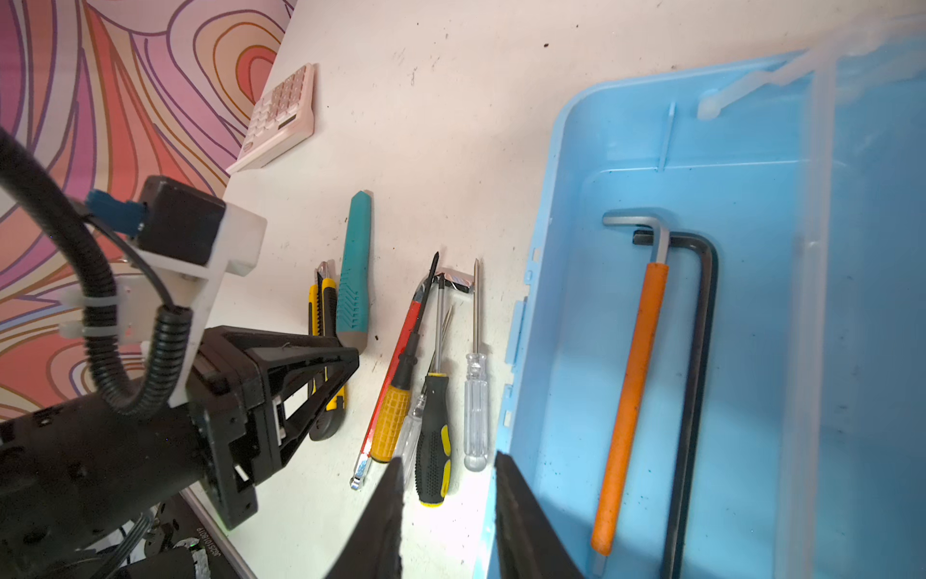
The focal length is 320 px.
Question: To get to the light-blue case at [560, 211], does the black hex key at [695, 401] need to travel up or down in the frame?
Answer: up

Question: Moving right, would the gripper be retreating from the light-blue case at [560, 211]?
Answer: no

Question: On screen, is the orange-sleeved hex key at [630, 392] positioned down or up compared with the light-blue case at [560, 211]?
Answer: down

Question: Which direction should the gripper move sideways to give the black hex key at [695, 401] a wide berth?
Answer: left

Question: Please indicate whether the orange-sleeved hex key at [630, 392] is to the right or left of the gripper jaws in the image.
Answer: right

